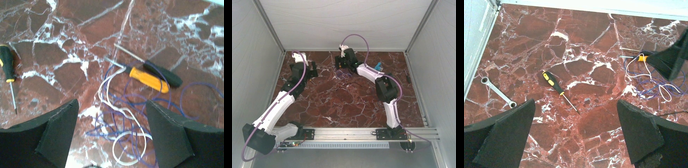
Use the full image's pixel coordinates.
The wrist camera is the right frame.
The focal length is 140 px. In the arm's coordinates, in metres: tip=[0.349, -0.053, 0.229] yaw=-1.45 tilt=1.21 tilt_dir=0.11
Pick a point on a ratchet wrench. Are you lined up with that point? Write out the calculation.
Ratchet wrench: at (498, 91)
Where the gripper would land, going straight down: (572, 119)
Gap right in the image ≈ -0.213 m
Gap up in the image ≈ 0.076 m
Image right, in the arm's axes = (cos(yaw), sin(yaw)) = (cos(-1.45), sin(-1.45)) = (0.121, -0.993)
Image up, in the arm's axes = (-sin(yaw), cos(yaw)) = (0.993, 0.121)
Move = gap right · image right + gap up · image up = -0.213 · (0.121, -0.993) + 0.076 · (0.993, 0.121) = (0.050, 0.221) m
Goal = tip + move = (0.349, -0.053) + (0.050, 0.221) = (0.399, 0.168) m
Length of the move = √(0.050² + 0.221²) = 0.227 m
Lined up (within 0.02 m)? 0.227 ≥ 0.02, so no
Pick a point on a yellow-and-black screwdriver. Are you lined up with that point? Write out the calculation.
Yellow-and-black screwdriver: at (555, 85)
Where the gripper would land, going straight down: (572, 119)
Gap right in the image ≈ -0.048 m
Gap up in the image ≈ 0.092 m
Image right, in the arm's axes = (cos(yaw), sin(yaw)) = (cos(-1.45), sin(-1.45)) = (0.121, -0.993)
Image up, in the arm's axes = (-sin(yaw), cos(yaw)) = (0.993, 0.121)
Move = gap right · image right + gap up · image up = -0.048 · (0.121, -0.993) + 0.092 · (0.993, 0.121) = (0.086, 0.059) m
Goal = tip + move = (0.349, -0.053) + (0.086, 0.059) = (0.435, 0.006) m
Length of the move = √(0.086² + 0.059²) = 0.104 m
Lined up (within 0.02 m)? 0.104 ≥ 0.02, so no
